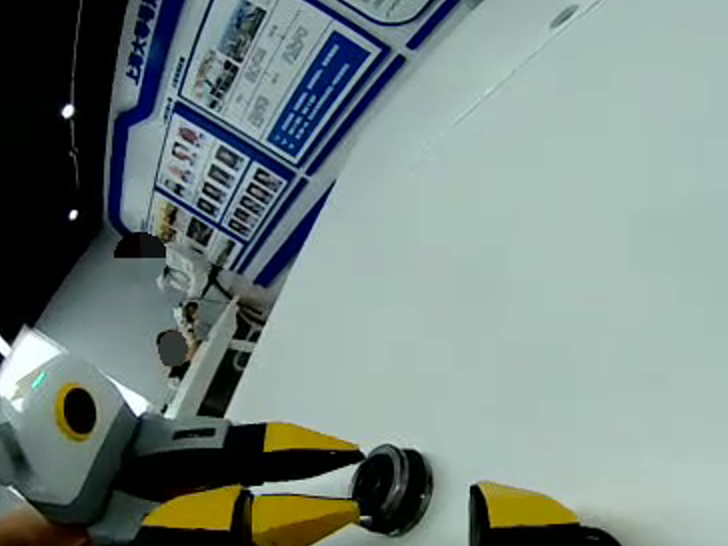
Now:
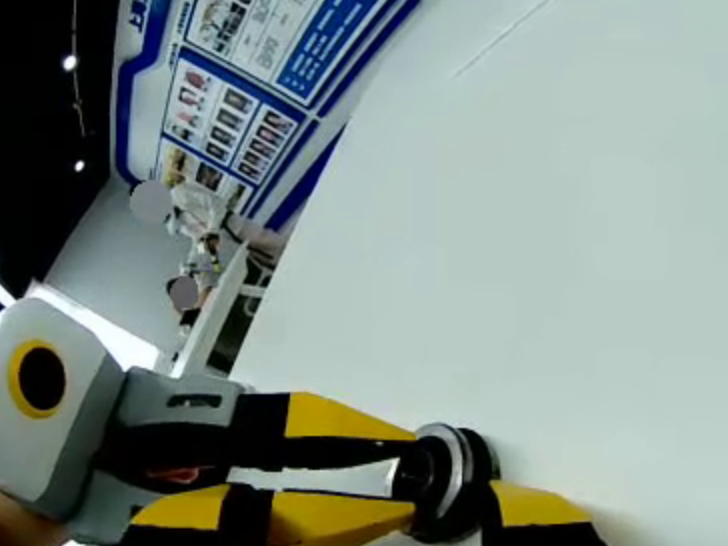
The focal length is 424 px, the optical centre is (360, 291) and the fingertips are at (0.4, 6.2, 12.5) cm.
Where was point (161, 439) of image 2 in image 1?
[168, 464]
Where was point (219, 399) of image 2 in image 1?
[213, 430]
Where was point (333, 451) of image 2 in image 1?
[298, 462]
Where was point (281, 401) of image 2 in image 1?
[260, 429]
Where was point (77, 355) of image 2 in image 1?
[104, 395]
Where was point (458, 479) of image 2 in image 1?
[397, 485]
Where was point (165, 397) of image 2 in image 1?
[170, 432]
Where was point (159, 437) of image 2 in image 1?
[166, 462]
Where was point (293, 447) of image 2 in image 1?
[269, 462]
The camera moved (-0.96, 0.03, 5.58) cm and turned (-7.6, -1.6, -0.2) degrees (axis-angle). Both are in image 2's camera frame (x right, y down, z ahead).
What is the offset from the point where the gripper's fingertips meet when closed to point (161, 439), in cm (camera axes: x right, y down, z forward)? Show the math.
In image 1: (168, 464)
Lens distortion: too large to triangulate
Depth ≈ 15.1 cm
Right of the camera ≈ -8.1 cm
Down from the camera ≈ 6.0 cm
Offset = (right, down, depth) - fingertips = (-8.1, 6.0, 15.1) - (0.4, 6.2, 12.5) = (-8.5, -0.2, 2.6) cm
Between the fingers? no
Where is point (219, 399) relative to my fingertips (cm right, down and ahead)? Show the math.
In image 1: (213, 430)
Lens distortion: too large to triangulate
Depth ≈ 16.1 cm
Right of the camera ≈ -5.7 cm
Down from the camera ≈ 4.3 cm
Offset = (right, down, depth) - fingertips = (-5.7, 4.3, 16.1) - (0.4, 6.2, 12.5) = (-6.1, -1.9, 3.6) cm
Between the fingers? no
